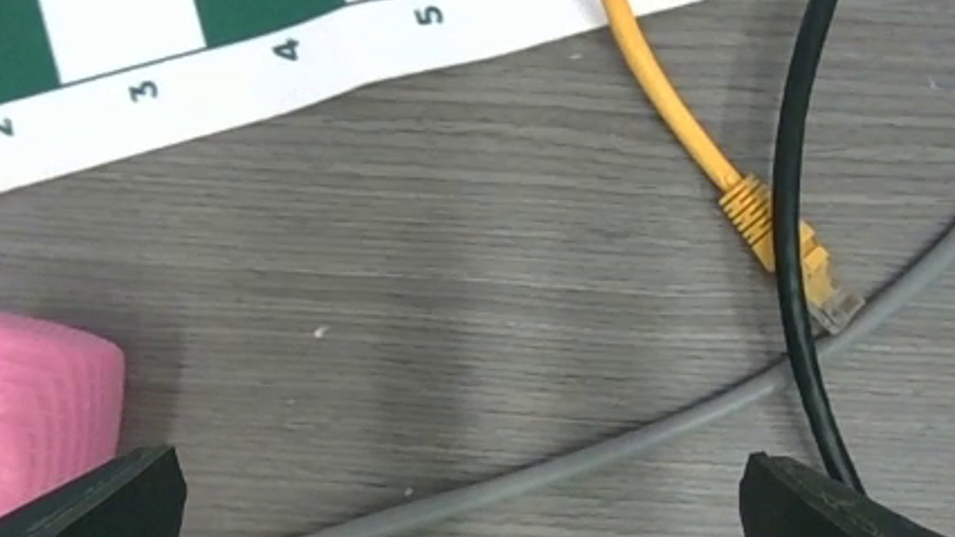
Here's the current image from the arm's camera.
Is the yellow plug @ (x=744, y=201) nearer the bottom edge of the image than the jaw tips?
no
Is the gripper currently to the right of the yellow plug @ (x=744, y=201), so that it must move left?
no
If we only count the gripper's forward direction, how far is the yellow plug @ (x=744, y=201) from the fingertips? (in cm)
9.9 cm
